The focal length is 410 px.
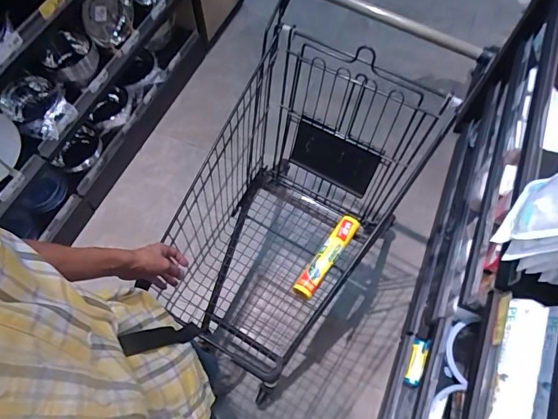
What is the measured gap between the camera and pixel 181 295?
1.016m

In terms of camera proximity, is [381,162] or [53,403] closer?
[53,403]

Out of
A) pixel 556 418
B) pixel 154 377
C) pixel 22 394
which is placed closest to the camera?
pixel 22 394

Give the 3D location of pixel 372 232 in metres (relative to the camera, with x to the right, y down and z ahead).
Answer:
(0.265, 0.065, 1.157)

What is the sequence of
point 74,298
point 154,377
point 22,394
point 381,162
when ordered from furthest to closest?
point 381,162 → point 154,377 → point 74,298 → point 22,394

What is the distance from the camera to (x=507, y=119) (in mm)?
1134

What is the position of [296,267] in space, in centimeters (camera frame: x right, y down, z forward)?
(4.6, 15.4, 108.4)

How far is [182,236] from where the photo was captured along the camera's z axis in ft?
2.829

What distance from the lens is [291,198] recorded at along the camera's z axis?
48.60 inches

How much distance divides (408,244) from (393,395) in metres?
0.590

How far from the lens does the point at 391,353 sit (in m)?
1.433

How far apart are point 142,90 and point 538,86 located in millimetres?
1322

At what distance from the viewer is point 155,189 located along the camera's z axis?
5.386 ft

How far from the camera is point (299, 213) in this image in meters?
1.198

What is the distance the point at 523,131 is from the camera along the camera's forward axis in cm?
105.4

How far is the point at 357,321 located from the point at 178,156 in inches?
37.58

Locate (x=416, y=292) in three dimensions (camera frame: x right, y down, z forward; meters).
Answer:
(0.483, 0.292, 1.430)

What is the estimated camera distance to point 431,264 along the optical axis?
1468mm

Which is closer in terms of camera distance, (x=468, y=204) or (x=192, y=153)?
(x=468, y=204)

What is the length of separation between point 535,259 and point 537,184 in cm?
14.8

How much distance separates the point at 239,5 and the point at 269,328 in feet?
5.283

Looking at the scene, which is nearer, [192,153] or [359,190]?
[359,190]

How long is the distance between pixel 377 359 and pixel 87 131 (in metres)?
1.312
